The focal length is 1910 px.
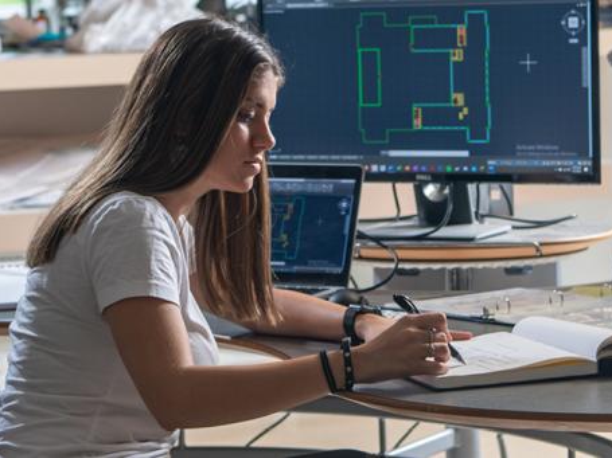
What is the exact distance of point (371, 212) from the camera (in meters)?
4.05

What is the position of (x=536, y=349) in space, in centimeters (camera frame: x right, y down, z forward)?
(24, 12, 194)

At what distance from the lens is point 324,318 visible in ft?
7.21

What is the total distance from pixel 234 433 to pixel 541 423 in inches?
97.8

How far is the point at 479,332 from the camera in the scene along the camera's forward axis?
2195 mm

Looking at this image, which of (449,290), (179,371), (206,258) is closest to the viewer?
(179,371)

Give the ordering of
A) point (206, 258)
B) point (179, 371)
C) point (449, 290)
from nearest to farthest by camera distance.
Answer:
point (179, 371) < point (206, 258) < point (449, 290)

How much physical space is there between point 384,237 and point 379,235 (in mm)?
17

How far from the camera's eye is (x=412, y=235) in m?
2.92

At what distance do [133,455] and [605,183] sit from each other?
243cm

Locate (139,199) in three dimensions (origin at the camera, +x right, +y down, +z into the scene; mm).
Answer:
(-162, -29, 1857)

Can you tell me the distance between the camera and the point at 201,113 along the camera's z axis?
1.90 meters

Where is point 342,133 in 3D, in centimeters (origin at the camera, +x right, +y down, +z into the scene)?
(6, -15, 299)

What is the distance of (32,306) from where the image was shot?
1915 mm

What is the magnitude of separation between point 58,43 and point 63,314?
7.47ft

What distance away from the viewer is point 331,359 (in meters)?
1.81

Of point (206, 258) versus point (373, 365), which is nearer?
point (373, 365)

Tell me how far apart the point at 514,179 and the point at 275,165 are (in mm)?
477

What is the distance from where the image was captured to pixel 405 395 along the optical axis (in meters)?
1.83

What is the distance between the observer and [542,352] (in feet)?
6.33

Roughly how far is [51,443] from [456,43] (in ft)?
3.98

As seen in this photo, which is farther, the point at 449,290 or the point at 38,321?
the point at 449,290

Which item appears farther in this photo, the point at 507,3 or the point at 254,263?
the point at 507,3
